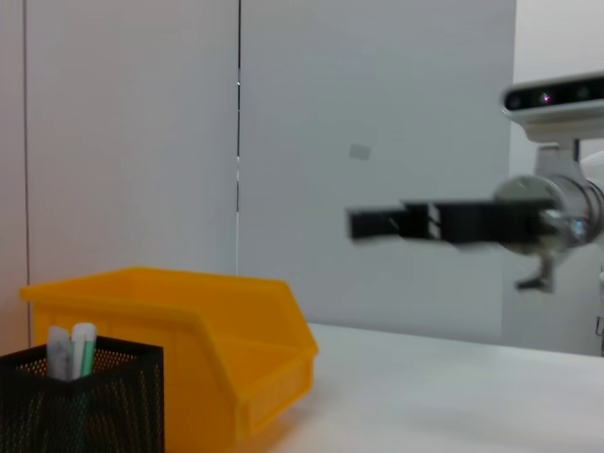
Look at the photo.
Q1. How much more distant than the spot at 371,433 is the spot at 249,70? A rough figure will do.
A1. around 0.39 m

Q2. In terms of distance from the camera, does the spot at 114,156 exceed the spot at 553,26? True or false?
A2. false

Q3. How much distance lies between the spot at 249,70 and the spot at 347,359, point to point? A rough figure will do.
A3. around 0.46 m

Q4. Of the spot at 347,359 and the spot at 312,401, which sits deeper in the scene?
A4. the spot at 347,359

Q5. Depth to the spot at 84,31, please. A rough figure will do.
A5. around 0.59 m

